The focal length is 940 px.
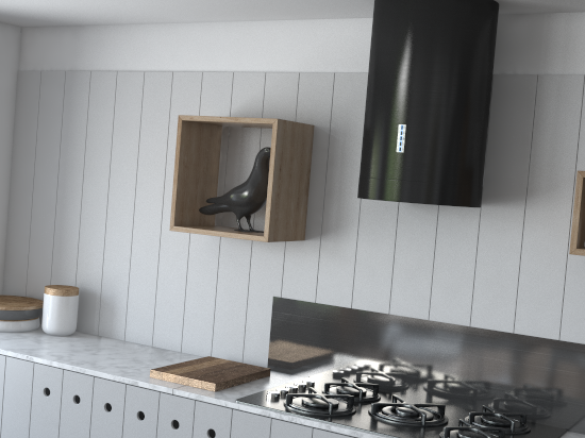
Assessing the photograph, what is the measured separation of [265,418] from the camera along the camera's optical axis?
3132 millimetres

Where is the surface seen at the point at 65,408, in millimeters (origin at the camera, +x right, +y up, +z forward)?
(-867, -727, 3543)

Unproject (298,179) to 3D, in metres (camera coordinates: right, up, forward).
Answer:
(0.02, 0.15, 3.61)

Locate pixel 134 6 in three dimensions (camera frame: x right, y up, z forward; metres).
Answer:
(-0.62, 0.84, 3.66)

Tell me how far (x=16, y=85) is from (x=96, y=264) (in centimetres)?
98

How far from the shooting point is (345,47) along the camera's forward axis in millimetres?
3632

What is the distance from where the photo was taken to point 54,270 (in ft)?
14.2

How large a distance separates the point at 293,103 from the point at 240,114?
241 mm

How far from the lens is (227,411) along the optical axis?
3202 millimetres

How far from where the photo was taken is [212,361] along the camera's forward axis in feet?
12.1

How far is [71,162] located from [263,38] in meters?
1.11

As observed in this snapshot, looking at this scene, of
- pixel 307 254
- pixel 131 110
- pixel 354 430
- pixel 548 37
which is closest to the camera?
pixel 354 430

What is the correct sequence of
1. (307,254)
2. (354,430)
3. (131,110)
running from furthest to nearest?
(131,110) > (307,254) > (354,430)

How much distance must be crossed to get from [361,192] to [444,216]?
40 centimetres

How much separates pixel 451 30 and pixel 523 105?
45cm

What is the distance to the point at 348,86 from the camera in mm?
3615

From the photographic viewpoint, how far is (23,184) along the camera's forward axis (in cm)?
441

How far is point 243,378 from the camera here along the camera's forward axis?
349 centimetres

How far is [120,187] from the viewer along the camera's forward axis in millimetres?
4131

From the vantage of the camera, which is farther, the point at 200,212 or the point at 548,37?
the point at 200,212

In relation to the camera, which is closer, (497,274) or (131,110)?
(497,274)

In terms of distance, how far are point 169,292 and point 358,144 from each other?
3.49 ft

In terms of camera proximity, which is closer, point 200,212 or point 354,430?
point 354,430
